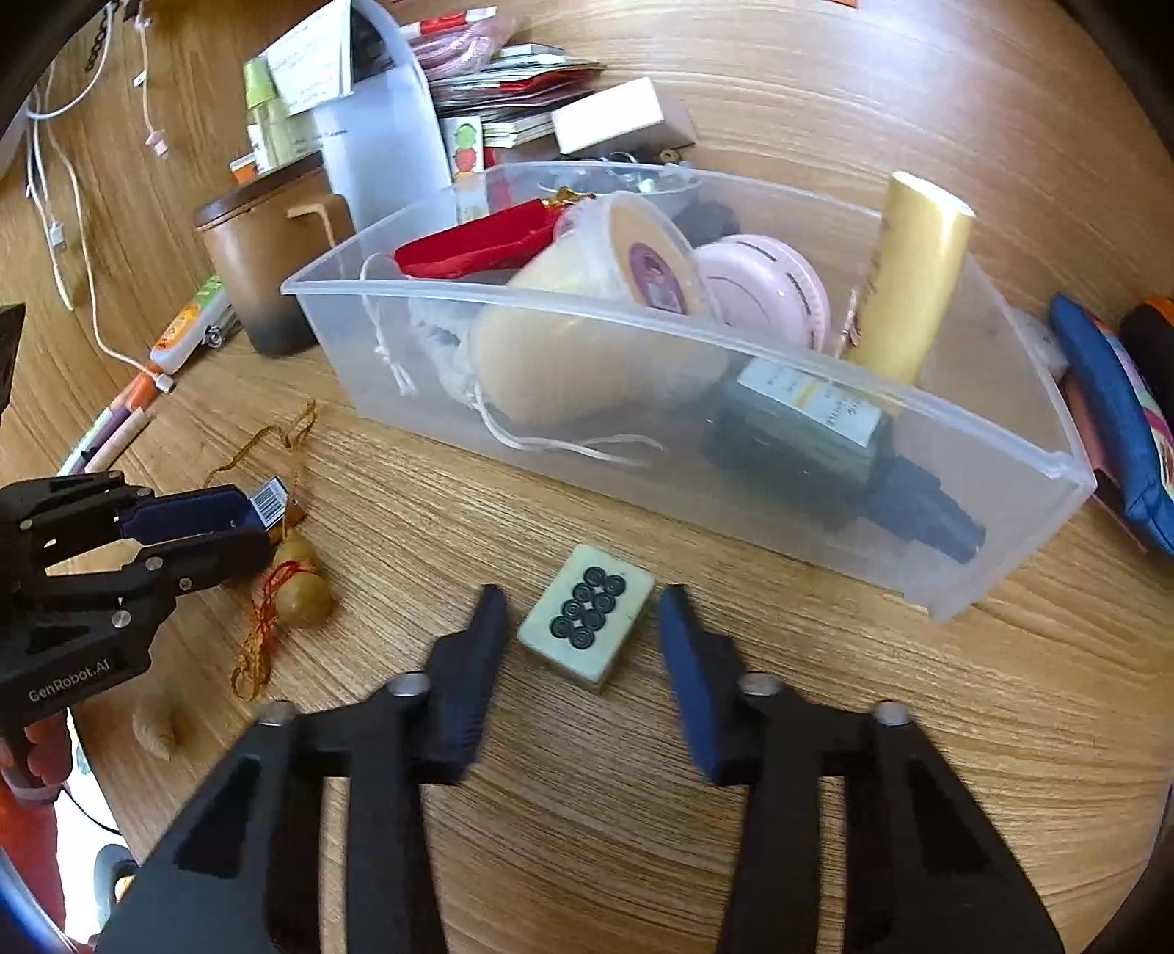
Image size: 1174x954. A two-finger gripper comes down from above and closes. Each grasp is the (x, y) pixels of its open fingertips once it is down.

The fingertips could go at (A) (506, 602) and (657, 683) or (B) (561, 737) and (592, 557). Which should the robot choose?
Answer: A

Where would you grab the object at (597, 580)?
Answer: [[506, 597], [666, 678]]

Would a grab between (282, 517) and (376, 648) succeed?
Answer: Yes

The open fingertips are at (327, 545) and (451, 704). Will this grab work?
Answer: No

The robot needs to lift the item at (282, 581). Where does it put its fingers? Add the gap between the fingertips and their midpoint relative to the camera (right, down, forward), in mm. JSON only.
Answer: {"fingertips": [[241, 584], [381, 640]], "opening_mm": 70, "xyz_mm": [-93, 41, 127]}

